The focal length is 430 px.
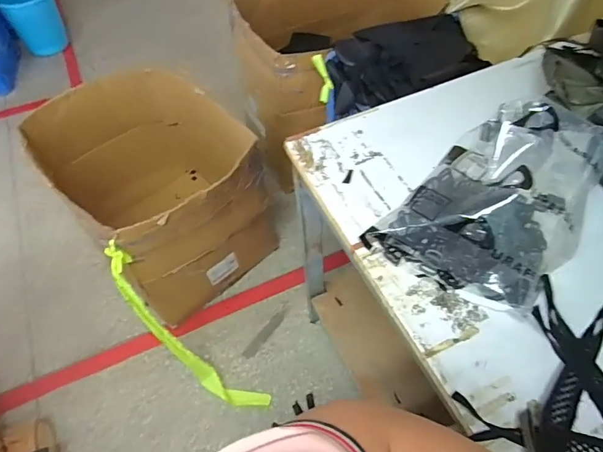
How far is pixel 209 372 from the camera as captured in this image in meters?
1.249

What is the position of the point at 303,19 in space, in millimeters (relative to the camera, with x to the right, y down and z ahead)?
(7, -770, 1601)

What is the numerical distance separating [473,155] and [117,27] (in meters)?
2.289

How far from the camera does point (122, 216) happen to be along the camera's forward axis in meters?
1.586

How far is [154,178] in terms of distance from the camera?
1.600 m

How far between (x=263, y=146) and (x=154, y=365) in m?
0.789

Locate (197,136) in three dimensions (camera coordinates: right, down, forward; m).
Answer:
(-0.385, -0.330, 1.599)

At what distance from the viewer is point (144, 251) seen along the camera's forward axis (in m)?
1.038

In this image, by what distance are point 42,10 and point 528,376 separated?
245.7 cm

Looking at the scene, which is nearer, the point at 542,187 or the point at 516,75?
the point at 542,187

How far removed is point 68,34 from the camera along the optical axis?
7.129 ft

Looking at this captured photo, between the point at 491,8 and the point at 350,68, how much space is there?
0.461 metres

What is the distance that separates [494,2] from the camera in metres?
1.150

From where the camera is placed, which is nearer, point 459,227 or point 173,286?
point 459,227

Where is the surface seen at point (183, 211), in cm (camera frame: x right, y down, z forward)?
(-27.5, -3.4, 100.8)

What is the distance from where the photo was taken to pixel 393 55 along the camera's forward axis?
107.2 centimetres

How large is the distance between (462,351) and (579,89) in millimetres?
449

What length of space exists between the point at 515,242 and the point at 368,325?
67.0 centimetres

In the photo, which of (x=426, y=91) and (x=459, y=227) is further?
(x=426, y=91)

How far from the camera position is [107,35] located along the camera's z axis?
2269mm

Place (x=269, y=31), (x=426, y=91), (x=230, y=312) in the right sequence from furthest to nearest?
1. (x=269, y=31)
2. (x=230, y=312)
3. (x=426, y=91)

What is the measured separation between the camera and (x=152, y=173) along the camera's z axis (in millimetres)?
1582

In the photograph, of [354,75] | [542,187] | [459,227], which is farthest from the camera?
[354,75]
